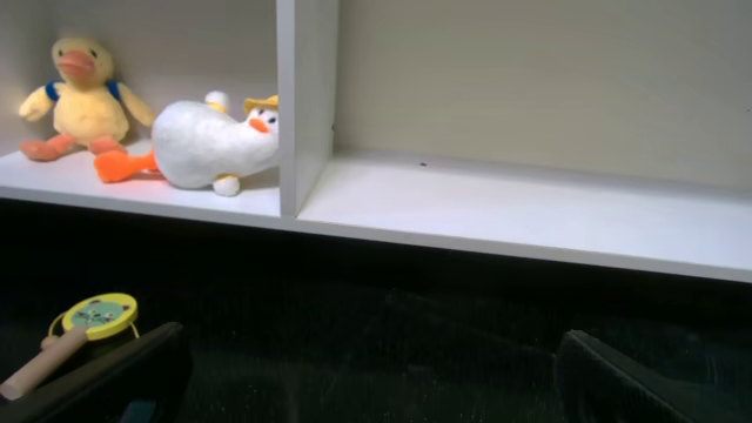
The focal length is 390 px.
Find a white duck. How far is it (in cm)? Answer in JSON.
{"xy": [213, 148], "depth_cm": 30.8}
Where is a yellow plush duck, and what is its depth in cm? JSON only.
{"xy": [87, 95], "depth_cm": 38.1}
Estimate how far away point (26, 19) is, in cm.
38.6
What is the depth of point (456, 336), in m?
0.320
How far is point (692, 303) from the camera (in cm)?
36.9
